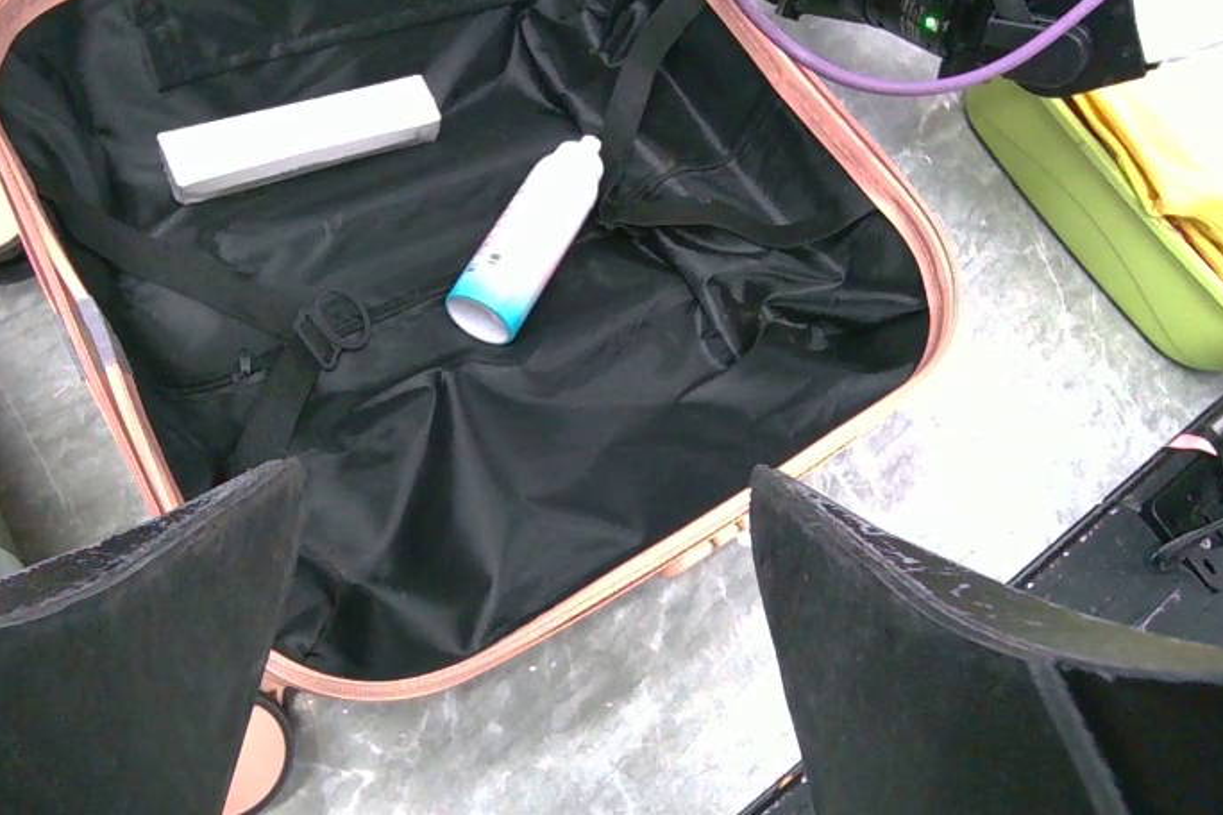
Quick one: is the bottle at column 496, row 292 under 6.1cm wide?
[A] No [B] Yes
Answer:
B
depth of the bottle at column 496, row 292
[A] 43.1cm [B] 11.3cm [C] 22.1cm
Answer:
A
